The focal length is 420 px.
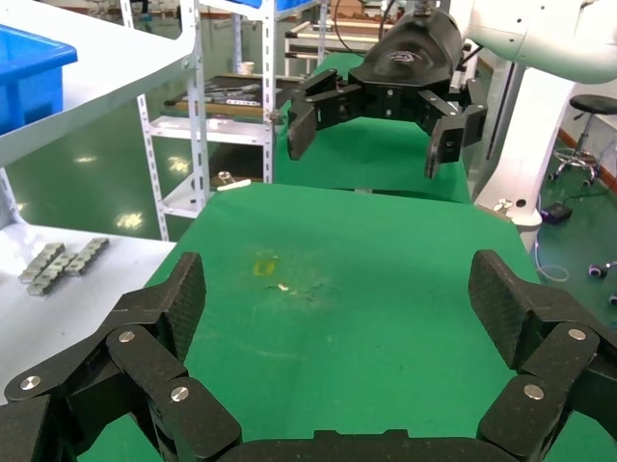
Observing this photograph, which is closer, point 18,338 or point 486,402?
point 486,402

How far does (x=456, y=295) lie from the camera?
614 mm

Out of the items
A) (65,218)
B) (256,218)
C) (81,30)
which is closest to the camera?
(81,30)

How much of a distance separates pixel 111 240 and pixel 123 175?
1.93m

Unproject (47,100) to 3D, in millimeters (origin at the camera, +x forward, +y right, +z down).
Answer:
(383, -240, -120)

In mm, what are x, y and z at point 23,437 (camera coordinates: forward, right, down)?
(78, -54, 39)

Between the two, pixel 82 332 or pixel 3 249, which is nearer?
pixel 82 332

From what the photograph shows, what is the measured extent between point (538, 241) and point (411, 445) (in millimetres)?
2524

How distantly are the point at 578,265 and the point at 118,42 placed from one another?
7.474 feet

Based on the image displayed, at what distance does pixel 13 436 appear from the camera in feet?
0.26

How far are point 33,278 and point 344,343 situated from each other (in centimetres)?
54.8

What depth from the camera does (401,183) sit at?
1359mm

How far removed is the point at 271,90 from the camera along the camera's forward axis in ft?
4.36

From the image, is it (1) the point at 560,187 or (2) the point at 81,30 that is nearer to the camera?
(2) the point at 81,30

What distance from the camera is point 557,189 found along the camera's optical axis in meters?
2.83

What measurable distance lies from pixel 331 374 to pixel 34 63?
0.42 meters

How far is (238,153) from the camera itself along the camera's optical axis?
2745mm

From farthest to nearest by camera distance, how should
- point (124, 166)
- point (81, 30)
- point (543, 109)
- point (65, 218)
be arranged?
point (124, 166)
point (65, 218)
point (543, 109)
point (81, 30)

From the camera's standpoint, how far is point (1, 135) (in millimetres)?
343

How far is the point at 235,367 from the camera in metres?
0.48

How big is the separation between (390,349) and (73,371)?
0.47 meters

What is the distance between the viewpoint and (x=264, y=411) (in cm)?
43.9

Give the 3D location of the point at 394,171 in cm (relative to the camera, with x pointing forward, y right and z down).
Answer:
(133.9, 27.4, -18.9)
